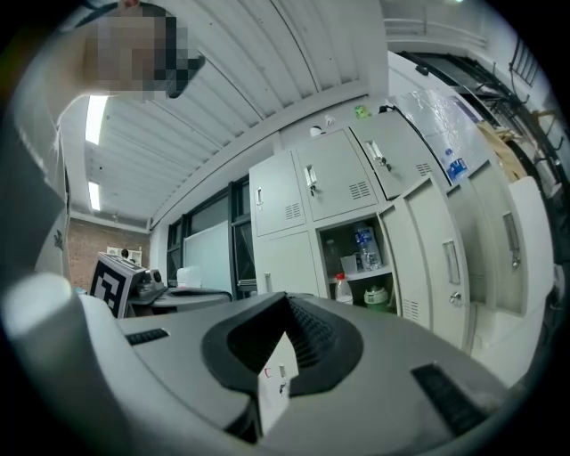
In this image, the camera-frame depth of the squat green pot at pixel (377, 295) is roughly 0.39 metres.
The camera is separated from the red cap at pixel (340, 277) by 0.47 metres.
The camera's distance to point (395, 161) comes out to 0.40 metres.
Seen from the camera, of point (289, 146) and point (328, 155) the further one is point (289, 146).
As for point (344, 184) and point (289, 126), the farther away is point (289, 126).
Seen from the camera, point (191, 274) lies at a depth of 1.21 metres.
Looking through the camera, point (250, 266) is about 1.69 metres away.
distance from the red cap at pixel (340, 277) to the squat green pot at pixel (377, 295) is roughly 0.15 metres
